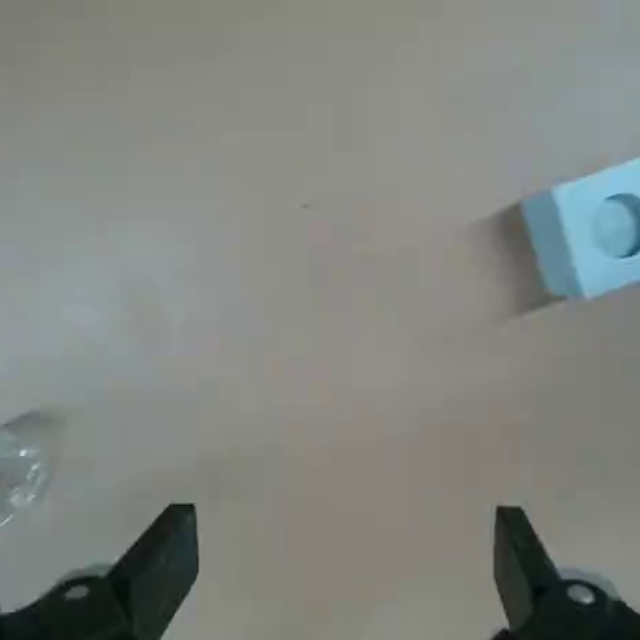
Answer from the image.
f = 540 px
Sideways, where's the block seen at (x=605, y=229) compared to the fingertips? Roughly 18.3cm to the right.
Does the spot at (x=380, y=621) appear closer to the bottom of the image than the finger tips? Yes.
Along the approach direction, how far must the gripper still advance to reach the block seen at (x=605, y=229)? About 28.7cm, forward only.
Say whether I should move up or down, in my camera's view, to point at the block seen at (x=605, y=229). Move up in the image.
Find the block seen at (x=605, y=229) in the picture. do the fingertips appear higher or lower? The fingertips are lower in the picture.
